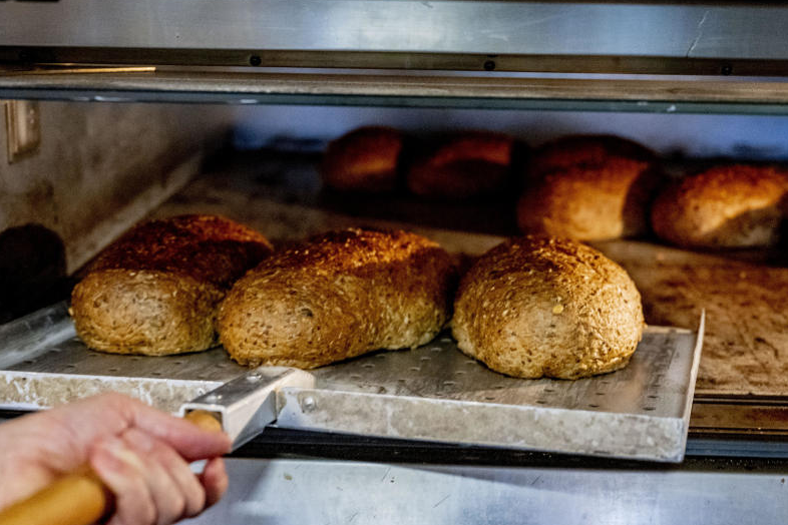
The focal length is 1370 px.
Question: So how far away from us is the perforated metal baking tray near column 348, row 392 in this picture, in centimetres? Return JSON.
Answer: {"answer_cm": 74.2}

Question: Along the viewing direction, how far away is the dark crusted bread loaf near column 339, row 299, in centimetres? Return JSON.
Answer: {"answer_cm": 81.9}

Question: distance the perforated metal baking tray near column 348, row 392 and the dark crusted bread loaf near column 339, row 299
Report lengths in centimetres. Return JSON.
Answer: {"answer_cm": 9.1}

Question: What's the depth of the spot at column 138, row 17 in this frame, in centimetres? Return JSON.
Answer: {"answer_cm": 79.1}

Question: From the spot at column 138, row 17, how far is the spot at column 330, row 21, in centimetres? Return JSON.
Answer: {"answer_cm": 11.1}

